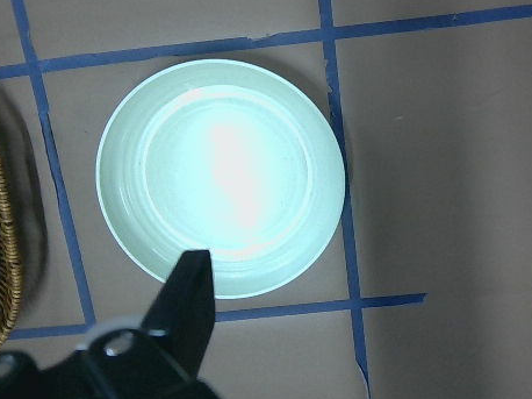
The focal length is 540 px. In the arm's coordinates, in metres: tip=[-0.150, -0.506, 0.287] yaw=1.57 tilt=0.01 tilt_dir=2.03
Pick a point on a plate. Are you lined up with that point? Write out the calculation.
Plate: pixel (218, 158)
Spot straight below the gripper: (354, 107)
Offset right in the image ≈ -0.111 m
Offset up in the image ≈ -0.040 m
Image right, in the arm's axes = (cos(yaw), sin(yaw)) = (cos(1.57), sin(1.57)) = (0.001, 1.000)
Image up, in the arm's axes = (-sin(yaw), cos(yaw)) = (-1.000, 0.001)
Move = offset right · image right + offset up · image up = -0.111 · (0.001, 1.000) + (-0.040) · (-1.000, 0.001) = (0.040, -0.111) m
Target = tip + move = (-0.150, -0.506) + (0.040, -0.111) = (-0.110, -0.617) m
Distance to move = √(0.040² + (-0.111)²) = 0.118 m
Lined up (within 0.02 m)? 0.118 ≥ 0.02, so no
